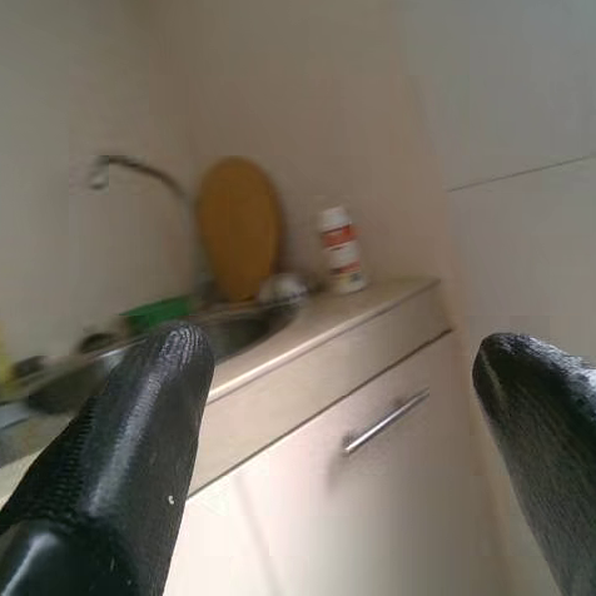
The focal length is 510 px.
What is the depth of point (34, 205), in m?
0.896
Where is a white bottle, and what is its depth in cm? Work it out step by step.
Location: (347, 277)
Opposite edges: (326, 253), (359, 246)
Span in pixels = √((359 - 326)² + (253 - 246)²) = 34 px
Physical span ≈ 5.3 cm
Distance = focal length × physical span / span in pixels = 510 × 5.3 / 34 = 79.5 cm
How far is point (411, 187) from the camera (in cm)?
78.1
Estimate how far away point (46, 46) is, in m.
0.920
